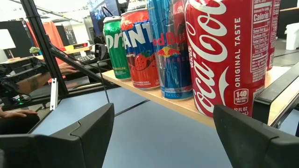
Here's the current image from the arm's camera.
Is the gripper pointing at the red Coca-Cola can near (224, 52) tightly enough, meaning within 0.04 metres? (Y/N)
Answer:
N
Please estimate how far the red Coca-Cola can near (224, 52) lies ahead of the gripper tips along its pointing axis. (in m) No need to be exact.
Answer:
0.04 metres or so.
